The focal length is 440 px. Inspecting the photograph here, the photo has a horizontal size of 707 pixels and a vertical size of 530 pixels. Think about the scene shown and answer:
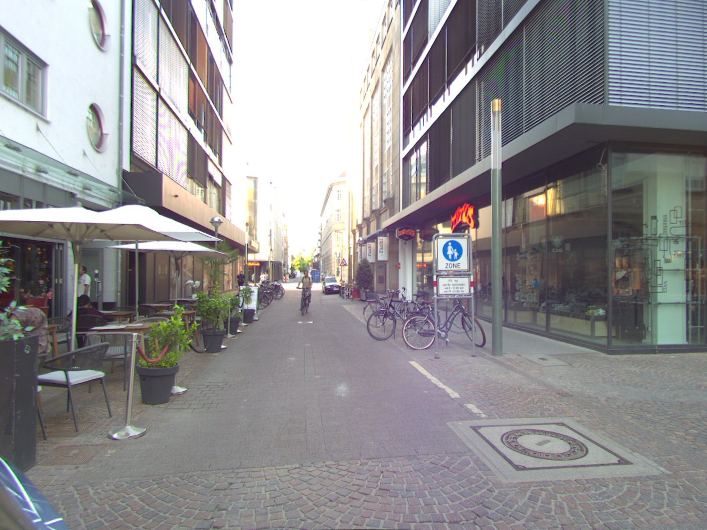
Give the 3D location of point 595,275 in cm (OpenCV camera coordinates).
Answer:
(1388, 58, 2479)

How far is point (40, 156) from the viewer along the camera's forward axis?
32.4 feet

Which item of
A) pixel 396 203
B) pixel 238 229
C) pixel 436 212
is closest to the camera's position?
pixel 436 212

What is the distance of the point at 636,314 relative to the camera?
836 centimetres

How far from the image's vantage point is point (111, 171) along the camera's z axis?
13.5 meters

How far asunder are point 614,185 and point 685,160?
1.41m

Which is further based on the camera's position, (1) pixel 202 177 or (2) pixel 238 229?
(2) pixel 238 229

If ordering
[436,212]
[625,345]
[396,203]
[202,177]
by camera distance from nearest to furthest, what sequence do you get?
[625,345] < [436,212] < [202,177] < [396,203]

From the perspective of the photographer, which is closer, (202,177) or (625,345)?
(625,345)

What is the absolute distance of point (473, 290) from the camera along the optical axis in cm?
778

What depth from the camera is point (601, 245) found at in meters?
22.7

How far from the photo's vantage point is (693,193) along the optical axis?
821cm

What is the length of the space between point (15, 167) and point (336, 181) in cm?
7216

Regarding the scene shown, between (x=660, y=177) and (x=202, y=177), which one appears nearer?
(x=660, y=177)

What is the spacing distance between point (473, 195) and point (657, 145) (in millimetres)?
5903

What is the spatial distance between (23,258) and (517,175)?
39.5 feet

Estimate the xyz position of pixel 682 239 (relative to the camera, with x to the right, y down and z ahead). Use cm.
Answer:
(645, -48, 845)

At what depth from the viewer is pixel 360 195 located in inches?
1714

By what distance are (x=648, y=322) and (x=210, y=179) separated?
24.7 metres

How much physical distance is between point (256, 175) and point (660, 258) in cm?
6674

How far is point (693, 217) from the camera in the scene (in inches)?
323

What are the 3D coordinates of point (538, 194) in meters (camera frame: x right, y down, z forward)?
(5.47, -2.01, 12.83)

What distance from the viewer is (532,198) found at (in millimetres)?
13108
